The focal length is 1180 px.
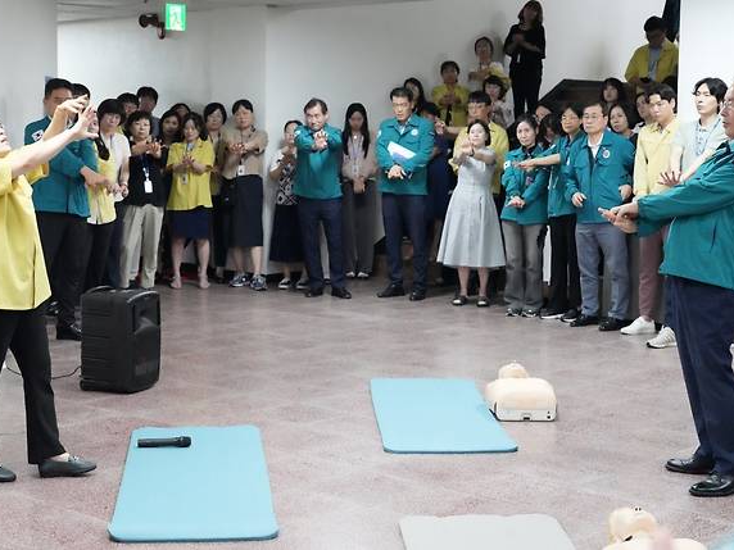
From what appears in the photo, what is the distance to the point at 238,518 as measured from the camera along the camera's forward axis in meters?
4.03

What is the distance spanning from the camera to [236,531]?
153 inches

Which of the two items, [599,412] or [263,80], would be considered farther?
[263,80]

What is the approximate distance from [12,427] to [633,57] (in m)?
6.72

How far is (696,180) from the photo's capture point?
14.0 feet

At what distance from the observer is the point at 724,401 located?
430 cm

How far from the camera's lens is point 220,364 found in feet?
22.7

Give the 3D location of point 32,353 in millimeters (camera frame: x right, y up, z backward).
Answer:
(-1246, -292, -4398)

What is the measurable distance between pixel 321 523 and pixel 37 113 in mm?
5751

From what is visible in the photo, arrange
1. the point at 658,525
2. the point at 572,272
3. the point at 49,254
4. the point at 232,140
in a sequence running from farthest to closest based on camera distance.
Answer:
the point at 232,140, the point at 572,272, the point at 49,254, the point at 658,525

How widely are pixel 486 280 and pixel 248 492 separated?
17.4 ft

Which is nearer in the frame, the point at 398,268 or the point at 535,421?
the point at 535,421

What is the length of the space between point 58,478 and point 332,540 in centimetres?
127

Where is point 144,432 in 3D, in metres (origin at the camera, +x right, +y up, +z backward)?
(-0.99, -0.70, -5.24)

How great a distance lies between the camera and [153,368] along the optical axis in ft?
20.6

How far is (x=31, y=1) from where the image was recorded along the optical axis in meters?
8.86

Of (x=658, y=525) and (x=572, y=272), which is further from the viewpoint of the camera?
(x=572, y=272)

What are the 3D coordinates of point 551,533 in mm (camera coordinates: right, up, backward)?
(605, -852, -3883)

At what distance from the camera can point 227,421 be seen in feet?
18.1

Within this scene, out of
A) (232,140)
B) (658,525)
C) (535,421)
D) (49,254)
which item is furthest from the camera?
(232,140)

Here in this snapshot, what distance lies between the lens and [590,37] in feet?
35.9

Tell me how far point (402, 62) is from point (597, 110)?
3640 mm

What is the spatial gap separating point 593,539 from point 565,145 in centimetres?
506
